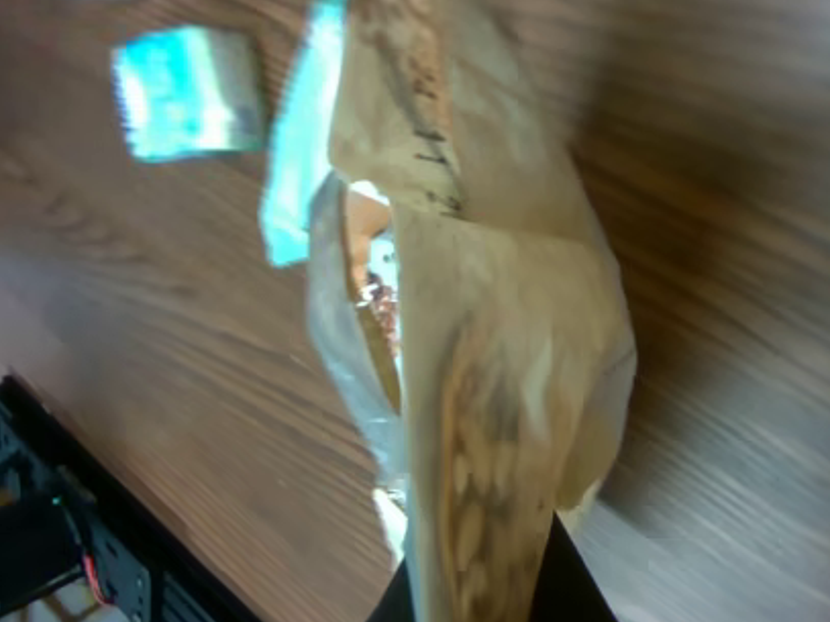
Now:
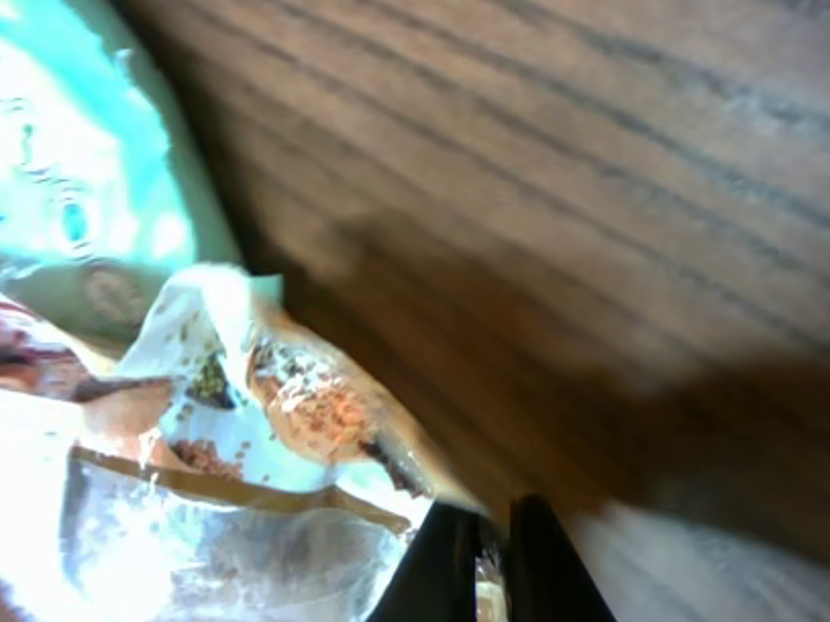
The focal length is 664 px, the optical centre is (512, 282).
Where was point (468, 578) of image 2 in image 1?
on the gripper
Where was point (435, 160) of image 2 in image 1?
[566, 31]
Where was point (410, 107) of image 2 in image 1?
[553, 9]
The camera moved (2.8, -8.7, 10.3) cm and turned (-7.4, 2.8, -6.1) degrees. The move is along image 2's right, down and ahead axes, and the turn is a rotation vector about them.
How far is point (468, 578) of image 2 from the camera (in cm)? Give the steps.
In image 1: it moves with the camera, so can't triangulate
Depth: about 7.6 cm
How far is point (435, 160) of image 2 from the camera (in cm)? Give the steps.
In image 1: (566, 31)
Lens distortion: small
Corrected for the turn = (566, 31) rotated by (7.4, -2.8, 6.1) degrees = (568, -65)
Disparity in y = -65 - 160 = -225 px
Pixels from centre = -65 - 282 = -347 px
Depth = (focal length * move down - pixels from centre * move ahead) / disparity = (664 * (-8.7) - (-347) * 10.3) / (-225) = (-5776.8 - (-3574.1)) / (-225) = -2202.7 / (-225) = 9.8 cm
